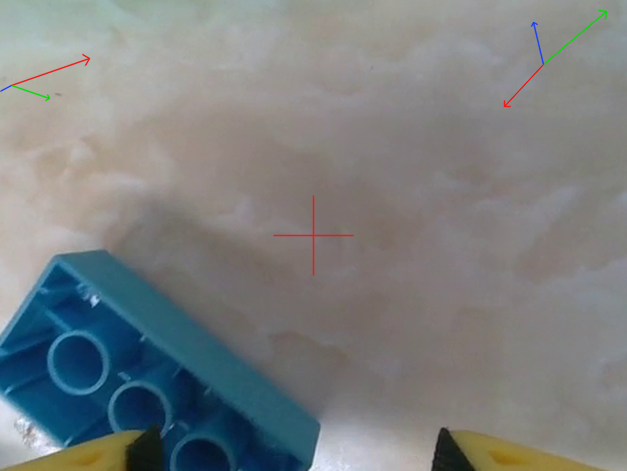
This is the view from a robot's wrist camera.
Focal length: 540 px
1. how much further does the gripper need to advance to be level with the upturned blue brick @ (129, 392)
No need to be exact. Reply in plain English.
Approx. 18 millimeters.
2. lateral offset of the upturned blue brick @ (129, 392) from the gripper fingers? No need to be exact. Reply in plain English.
Should be 34 millimeters to the left.
